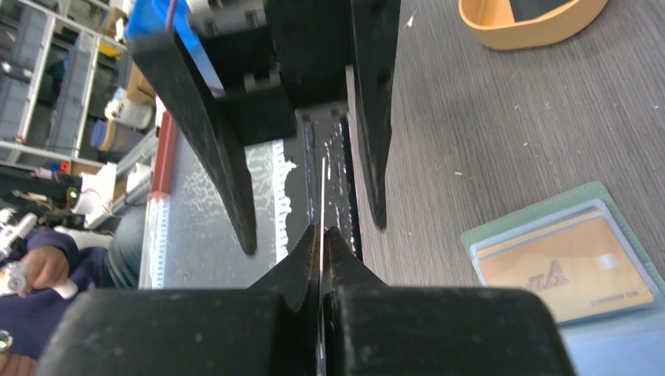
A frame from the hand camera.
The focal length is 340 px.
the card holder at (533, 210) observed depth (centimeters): 25.0
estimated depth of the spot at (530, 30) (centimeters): 25.5
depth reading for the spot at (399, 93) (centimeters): 36.8
